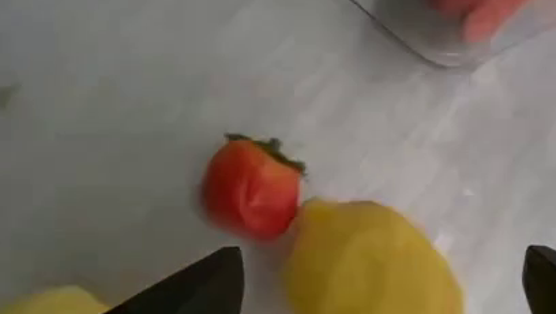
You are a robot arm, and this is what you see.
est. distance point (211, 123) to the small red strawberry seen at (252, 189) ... 3.8 centimeters
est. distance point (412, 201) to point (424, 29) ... 6.7 centimeters
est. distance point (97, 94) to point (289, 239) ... 7.9 centimeters
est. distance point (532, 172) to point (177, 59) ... 14.0 centimeters
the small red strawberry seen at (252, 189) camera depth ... 12.9 centimeters
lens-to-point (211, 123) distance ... 15.7 centimeters
